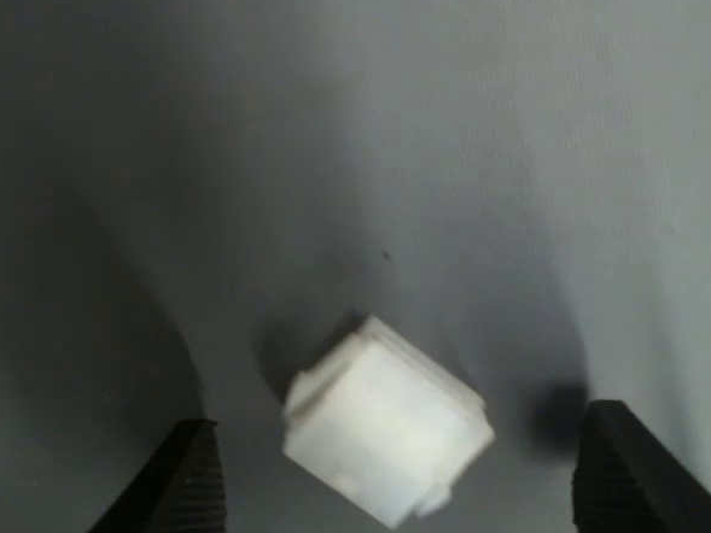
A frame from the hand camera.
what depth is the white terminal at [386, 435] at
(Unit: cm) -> 11.6
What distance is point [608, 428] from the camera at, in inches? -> 4.2
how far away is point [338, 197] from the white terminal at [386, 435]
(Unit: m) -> 0.039
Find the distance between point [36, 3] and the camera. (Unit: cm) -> 10.9
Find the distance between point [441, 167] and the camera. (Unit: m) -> 0.116
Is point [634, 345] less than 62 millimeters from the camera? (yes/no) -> No.
